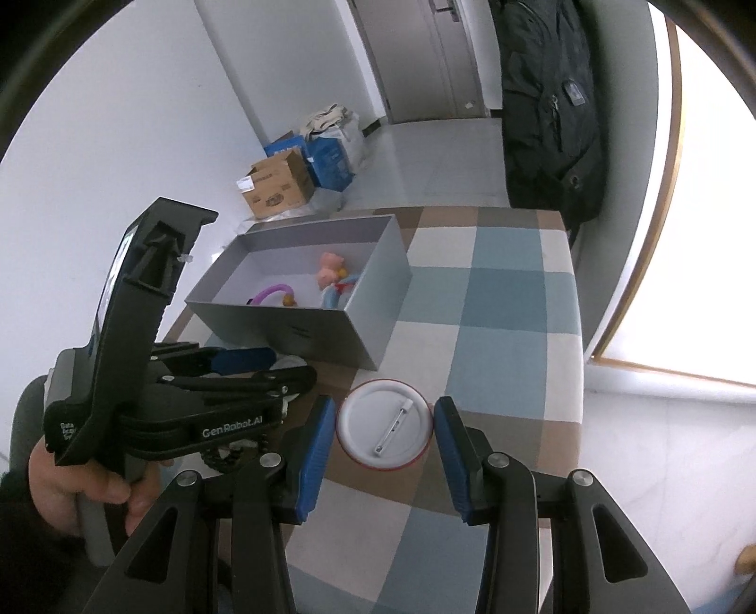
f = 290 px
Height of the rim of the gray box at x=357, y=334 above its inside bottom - 6.0 centimetres
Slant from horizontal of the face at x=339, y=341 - 90 deg
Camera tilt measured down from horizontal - 45 deg
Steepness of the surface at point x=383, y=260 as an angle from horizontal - 89 deg
